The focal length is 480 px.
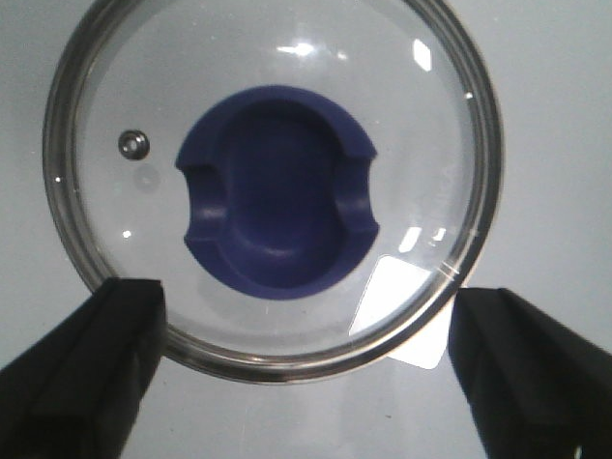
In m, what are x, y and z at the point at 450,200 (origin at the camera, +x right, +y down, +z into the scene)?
(0.059, -0.012, 0.194)

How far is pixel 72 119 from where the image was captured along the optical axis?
179mm

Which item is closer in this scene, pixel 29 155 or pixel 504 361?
pixel 504 361

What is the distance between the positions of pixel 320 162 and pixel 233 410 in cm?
12.3

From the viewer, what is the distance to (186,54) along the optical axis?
177 millimetres

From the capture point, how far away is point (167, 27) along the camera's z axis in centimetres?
17.3

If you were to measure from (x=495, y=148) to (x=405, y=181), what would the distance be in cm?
3.7

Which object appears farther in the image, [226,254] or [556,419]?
[226,254]

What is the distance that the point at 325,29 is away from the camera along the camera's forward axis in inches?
6.91

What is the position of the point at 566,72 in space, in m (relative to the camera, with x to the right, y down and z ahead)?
(0.101, -0.061, 0.184)

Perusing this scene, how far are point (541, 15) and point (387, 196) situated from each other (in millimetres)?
89

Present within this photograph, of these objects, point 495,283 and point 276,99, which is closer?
point 276,99

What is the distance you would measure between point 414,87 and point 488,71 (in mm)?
29

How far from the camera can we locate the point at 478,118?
187 mm

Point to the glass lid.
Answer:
(273, 55)

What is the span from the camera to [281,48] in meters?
0.178

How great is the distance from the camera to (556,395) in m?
0.077

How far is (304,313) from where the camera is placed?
20.2 centimetres
